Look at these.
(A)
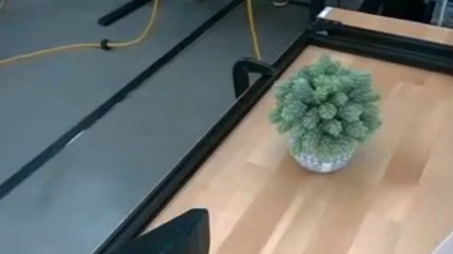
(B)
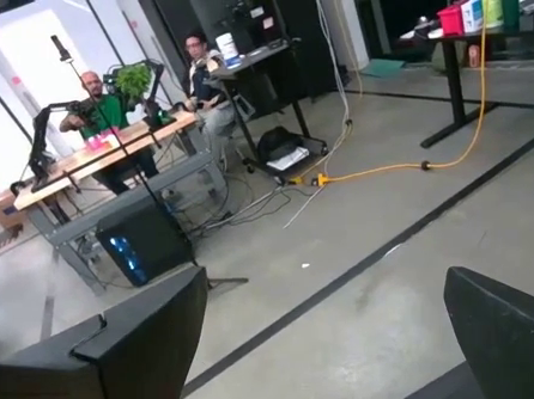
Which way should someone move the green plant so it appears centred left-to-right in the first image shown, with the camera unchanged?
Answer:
Left
